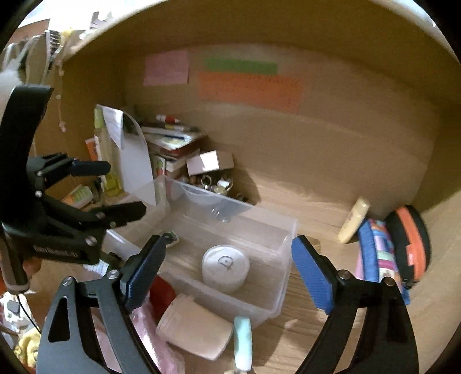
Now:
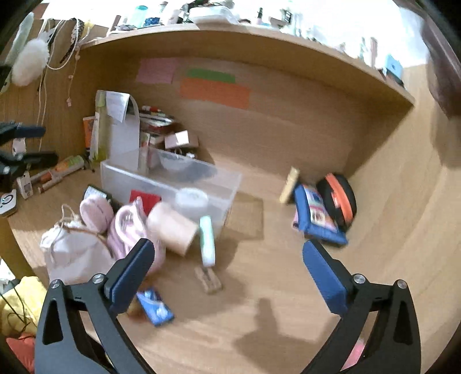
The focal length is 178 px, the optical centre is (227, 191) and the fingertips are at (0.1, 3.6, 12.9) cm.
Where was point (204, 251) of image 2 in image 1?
[238, 358]
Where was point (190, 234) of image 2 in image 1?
[220, 346]
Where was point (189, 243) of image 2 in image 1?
[218, 354]
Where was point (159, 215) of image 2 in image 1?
[176, 323]
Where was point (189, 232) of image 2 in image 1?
[219, 344]
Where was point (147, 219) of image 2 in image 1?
[157, 329]
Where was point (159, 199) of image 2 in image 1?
[177, 294]
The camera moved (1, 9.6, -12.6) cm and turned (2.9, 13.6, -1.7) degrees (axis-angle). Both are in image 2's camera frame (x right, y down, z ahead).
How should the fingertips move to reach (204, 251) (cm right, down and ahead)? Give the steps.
Match in image 1: (238, 358)
Lens distortion: too large to triangulate
Estimated depth ≈ 24.1 cm
Right of the camera ≈ -3.3 cm
Down from the camera ≈ 8.5 cm
Offset = (right, down, depth) - fingertips = (-3.3, 8.5, 24.1) - (0.1, 3.6, 12.9) = (-3.4, 4.9, 11.2) cm
Would the fingertips close on that exact spot? no
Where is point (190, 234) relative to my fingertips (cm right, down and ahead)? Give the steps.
Match in image 1: (220, 346)
Lens distortion: too large to triangulate
Estimated depth ≈ 23.5 cm
Right of the camera ≈ -5.2 cm
Down from the camera ≈ 5.9 cm
Offset = (right, down, depth) - fingertips = (-5.2, 5.9, 23.5) - (0.1, 3.6, 12.9) = (-5.3, 2.3, 10.6) cm
Would the fingertips close on that exact spot? no
